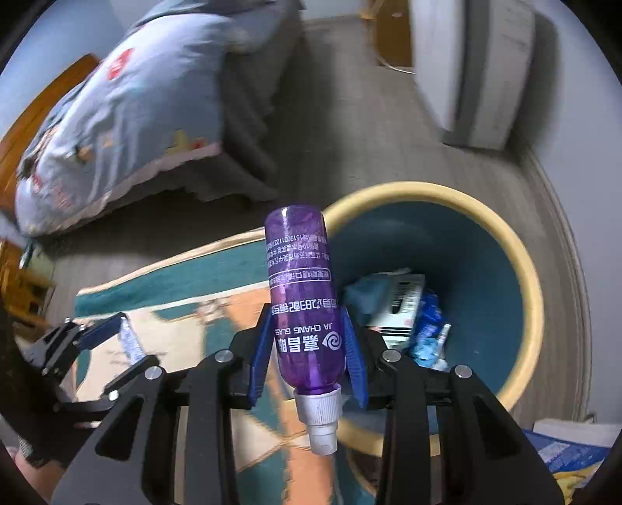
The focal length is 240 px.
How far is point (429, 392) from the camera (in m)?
0.065
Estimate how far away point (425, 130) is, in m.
0.612
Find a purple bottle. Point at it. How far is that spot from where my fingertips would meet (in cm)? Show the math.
Where the fingertips would meet: at (309, 320), depth ≈ 12.9 cm
Purple bottle: at (305, 312), depth ≈ 10.1 cm
Forward = object depth - fingertip depth = 10.1 - 12.9 = -2.8 cm
Right of the fingertips ≈ -0.2 cm
Down from the fingertips ≈ -1.1 cm
Total distance = sqrt(forward^2 + right^2 + down^2) = sqrt((-2.8)^2 + (-0.2)^2 + (-1.1)^2) = 3.0 cm
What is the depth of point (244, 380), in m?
0.071
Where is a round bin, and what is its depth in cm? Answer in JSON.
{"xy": [435, 230], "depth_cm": 25.5}
